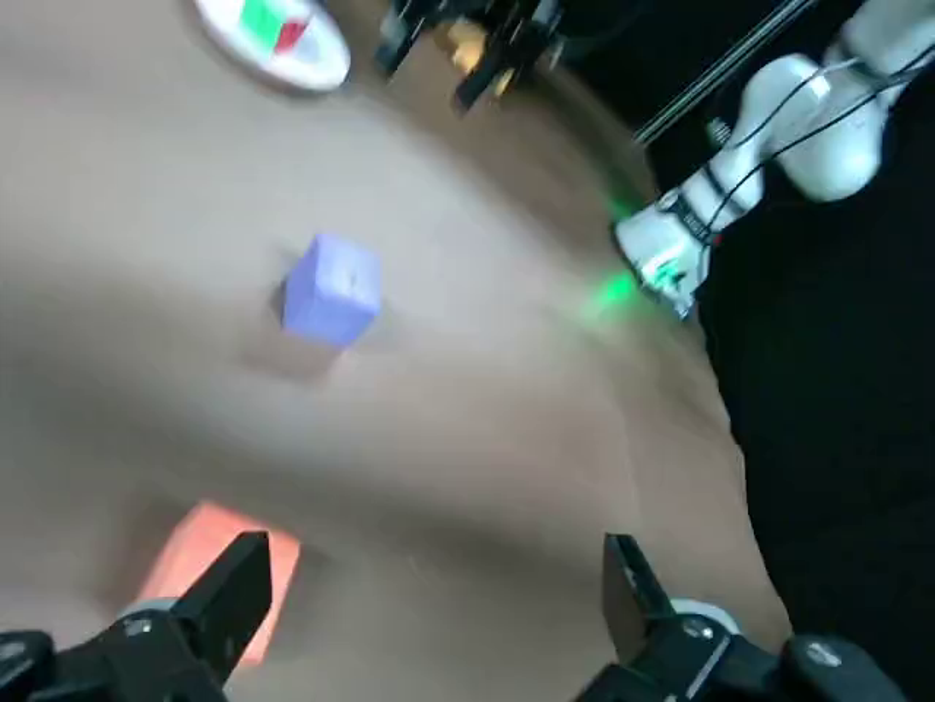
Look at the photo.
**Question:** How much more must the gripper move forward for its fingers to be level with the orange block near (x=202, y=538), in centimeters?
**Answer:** 13.4 centimeters more.

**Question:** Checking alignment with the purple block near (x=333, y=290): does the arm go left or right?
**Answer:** Confirmed: left.

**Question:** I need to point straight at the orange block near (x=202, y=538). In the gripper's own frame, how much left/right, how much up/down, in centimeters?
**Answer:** You'd move 13.6 centimeters to the left and 6.3 centimeters down.

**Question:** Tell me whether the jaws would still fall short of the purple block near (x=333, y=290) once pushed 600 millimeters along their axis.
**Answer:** Nope

